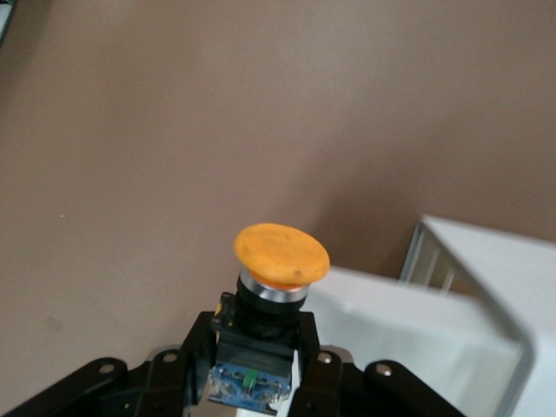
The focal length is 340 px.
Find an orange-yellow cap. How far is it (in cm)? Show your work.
Position in the image: (284, 258)
Edge pixels: (234, 240), (325, 272)
Span in pixels = √((325 - 234)² + (272 - 240)²) = 96 px
Real span ≈ 3.9 cm
Depth = focal length × real span / span in pixels = 340 × 3.9 / 96 = 13.8 cm
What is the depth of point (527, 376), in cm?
21.6
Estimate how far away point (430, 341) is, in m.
0.23
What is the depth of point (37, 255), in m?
0.57
